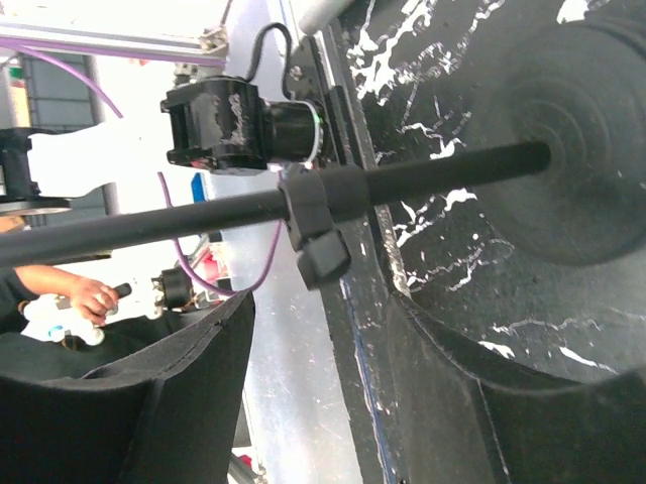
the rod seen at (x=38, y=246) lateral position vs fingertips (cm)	left 9
